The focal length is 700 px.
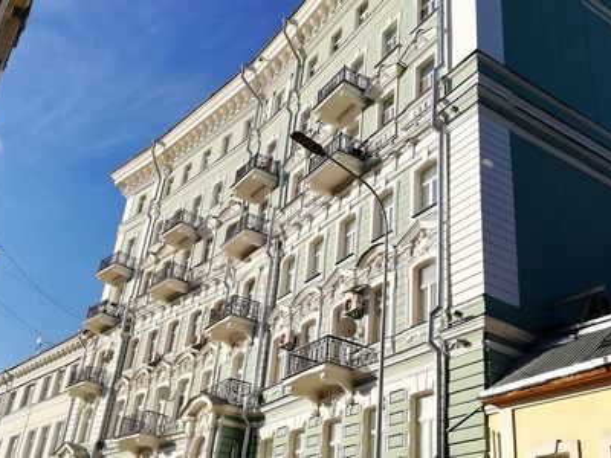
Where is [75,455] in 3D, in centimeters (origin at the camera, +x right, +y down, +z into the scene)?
(-1123, 1108, 3421)

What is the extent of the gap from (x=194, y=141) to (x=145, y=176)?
6008mm

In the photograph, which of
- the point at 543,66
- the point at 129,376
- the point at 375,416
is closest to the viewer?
the point at 375,416

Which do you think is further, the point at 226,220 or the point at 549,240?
the point at 226,220

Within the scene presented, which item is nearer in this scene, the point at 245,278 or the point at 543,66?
the point at 543,66

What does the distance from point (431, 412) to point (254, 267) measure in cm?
1312

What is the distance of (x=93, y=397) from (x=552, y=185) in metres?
26.9

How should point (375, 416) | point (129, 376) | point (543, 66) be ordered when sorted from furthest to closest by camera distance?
point (129, 376), point (543, 66), point (375, 416)

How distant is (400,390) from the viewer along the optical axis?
17.4m

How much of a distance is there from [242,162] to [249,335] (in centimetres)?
1170

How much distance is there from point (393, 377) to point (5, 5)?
40.1 ft

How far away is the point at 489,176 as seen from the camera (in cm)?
1819

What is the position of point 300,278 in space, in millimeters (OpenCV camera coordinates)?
(-189, 1756, 24662)

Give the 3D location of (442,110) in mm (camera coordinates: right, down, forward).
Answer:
(3984, -3451, 20254)

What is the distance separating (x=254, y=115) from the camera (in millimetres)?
36201

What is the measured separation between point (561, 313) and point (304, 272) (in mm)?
9711

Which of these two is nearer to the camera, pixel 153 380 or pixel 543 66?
pixel 543 66

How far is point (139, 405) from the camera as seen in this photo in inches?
1293

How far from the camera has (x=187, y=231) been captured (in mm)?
34970

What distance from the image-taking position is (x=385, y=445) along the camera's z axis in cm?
1725

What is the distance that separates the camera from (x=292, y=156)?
29371mm

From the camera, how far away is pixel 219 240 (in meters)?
33.0

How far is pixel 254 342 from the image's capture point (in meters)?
25.6
